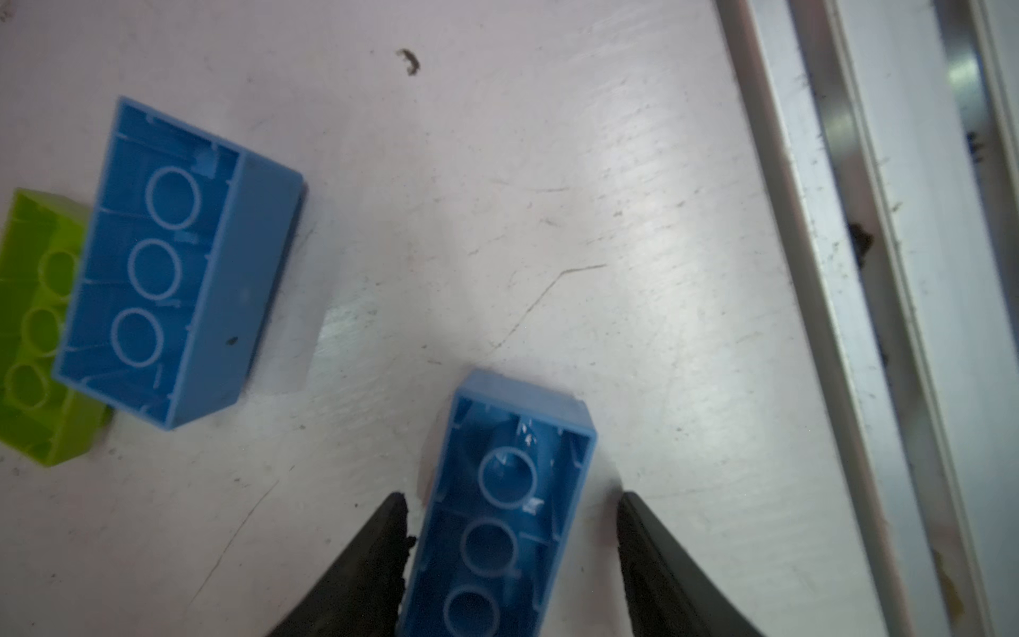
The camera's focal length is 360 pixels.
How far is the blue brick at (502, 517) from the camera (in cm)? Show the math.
Real span: about 3.2 cm
Edge pixels: (427, 499), (568, 534)
Apparent span = sqrt((568 - 427)^2 + (534 - 499)^2) = 145 px
Depth = focal length * real span / apparent span = 360 * 3.2 / 145 = 7.9 cm
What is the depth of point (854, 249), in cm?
8.8
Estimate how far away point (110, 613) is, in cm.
11.6
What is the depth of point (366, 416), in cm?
10.3
